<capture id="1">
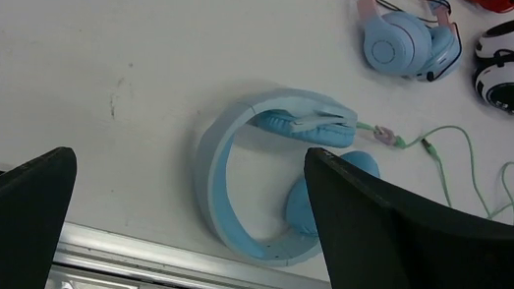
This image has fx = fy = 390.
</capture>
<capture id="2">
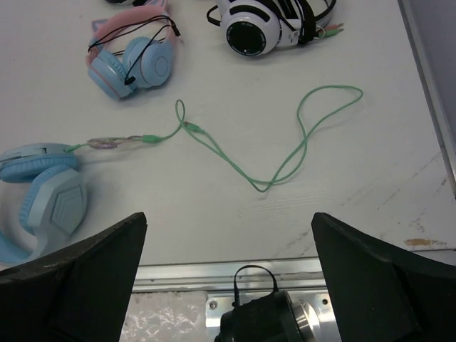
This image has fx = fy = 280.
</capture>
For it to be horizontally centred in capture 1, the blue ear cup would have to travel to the left.
